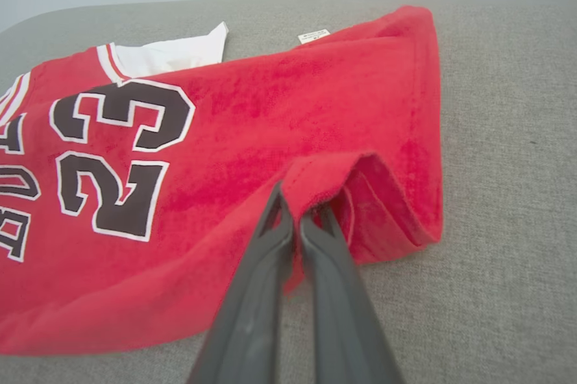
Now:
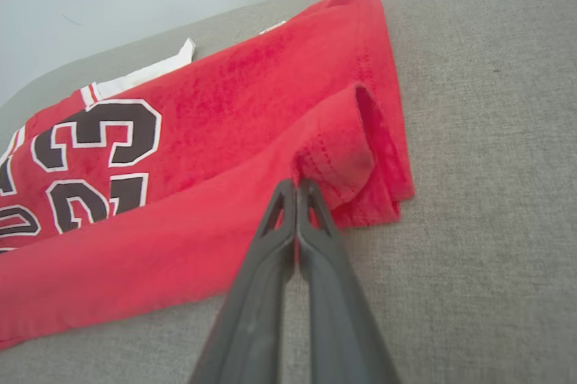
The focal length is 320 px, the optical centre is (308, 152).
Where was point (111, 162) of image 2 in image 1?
[135, 145]
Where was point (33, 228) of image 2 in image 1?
[32, 192]
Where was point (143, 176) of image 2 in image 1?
[164, 165]
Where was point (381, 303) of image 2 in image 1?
[400, 349]
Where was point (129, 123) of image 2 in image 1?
[160, 108]
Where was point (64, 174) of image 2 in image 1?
[81, 147]
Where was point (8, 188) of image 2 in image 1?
[15, 147]
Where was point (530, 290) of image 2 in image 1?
[537, 362]
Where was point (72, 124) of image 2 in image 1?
[100, 97]
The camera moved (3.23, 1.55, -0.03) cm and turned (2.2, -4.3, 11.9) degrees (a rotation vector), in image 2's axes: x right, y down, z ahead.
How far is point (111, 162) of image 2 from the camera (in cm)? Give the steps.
Match in image 1: (135, 145)
Lens distortion: small
Without the rotation = (135, 145) rotated by (-2.2, 4.3, -11.9) degrees = (168, 189)
Parallax in x = 168 - 111 = 57 px
Pixels from centre = 168 - 308 = -140 px
Depth = (focal length * move right - pixels from centre * move ahead) / parallax = (320 * 3.23 - (-140) * (-0.03)) / 57 = (1033.6 - 4.2) / 57 = 1029.4 / 57 = 18.1 cm
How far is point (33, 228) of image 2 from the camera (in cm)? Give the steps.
Match in image 1: (32, 192)
Lens distortion: too large to triangulate
Estimated depth: about 18.8 cm
